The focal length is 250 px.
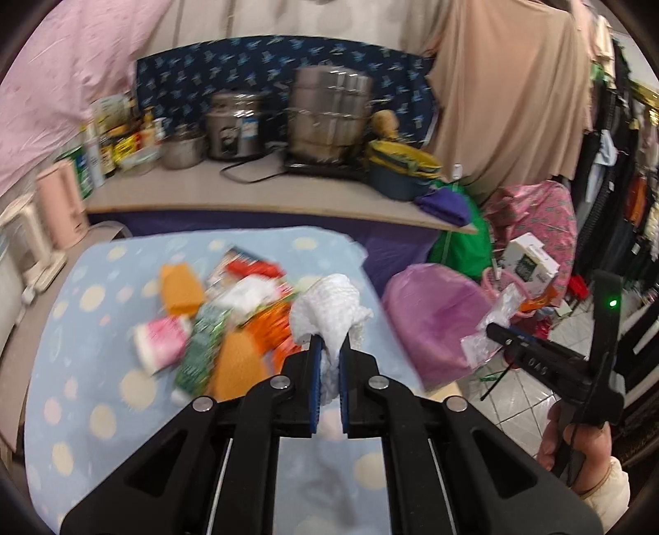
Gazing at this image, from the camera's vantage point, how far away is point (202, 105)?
88.4 centimetres

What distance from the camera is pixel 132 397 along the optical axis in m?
0.23

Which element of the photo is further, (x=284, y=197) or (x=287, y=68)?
(x=287, y=68)

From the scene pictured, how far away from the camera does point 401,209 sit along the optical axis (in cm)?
71.4

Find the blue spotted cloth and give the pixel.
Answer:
(91,341)

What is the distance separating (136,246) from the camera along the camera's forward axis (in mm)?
458

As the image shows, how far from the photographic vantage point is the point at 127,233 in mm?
566

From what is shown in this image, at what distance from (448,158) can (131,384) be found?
128.0 cm

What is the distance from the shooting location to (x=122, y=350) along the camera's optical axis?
28.1 cm

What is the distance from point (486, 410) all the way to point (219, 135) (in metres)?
1.73

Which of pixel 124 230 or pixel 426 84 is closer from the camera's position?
pixel 124 230

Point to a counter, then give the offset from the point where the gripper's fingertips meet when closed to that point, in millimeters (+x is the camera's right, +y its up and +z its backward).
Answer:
(255, 194), offset (-202, 234, -521)

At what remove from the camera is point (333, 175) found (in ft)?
2.62

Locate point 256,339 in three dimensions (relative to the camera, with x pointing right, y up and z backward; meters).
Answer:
(-0.102, -0.101, -0.331)

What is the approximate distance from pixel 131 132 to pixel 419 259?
51.99 inches

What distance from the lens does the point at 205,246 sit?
19.53 inches

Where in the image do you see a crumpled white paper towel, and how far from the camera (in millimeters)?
[329,308], 112 millimeters

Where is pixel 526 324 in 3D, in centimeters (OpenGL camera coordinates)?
(83.9, -24.5, -81.5)

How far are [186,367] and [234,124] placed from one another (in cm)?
78.9

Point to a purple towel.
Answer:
(445, 205)

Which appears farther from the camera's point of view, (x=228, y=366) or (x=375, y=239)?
(x=375, y=239)

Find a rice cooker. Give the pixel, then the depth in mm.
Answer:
[234,127], 731 mm
